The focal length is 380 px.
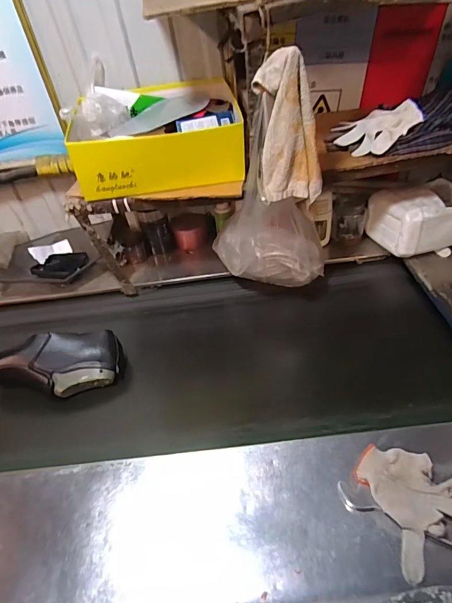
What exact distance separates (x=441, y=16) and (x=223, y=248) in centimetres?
68.2

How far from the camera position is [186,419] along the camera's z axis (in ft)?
2.728

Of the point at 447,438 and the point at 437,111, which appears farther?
the point at 437,111

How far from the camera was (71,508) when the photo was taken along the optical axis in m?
0.574

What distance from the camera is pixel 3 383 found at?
78.8 cm

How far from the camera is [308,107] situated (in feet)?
2.037

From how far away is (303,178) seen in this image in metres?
0.682

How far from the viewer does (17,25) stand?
2.644 ft

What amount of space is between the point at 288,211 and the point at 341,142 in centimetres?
21.8

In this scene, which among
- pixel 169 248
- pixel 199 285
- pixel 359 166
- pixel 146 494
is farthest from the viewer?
pixel 169 248

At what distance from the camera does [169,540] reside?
546mm

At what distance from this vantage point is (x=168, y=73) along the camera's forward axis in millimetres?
878

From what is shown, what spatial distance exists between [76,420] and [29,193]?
0.653 metres

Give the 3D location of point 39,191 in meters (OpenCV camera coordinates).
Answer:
(-0.512, -0.302, 1.053)

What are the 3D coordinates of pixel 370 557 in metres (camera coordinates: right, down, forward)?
(0.191, 0.338, 0.508)

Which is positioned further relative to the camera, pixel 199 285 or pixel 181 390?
pixel 199 285

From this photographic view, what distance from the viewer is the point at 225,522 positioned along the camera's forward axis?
555mm

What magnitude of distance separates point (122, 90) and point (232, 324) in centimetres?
60.0

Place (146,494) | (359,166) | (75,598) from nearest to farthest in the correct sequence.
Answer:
1. (75,598)
2. (146,494)
3. (359,166)

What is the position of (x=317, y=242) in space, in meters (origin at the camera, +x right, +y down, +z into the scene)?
(0.207, -0.134, 0.871)

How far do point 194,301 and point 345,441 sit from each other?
48.5cm

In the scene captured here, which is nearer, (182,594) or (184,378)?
(182,594)

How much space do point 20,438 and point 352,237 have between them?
91.9 cm
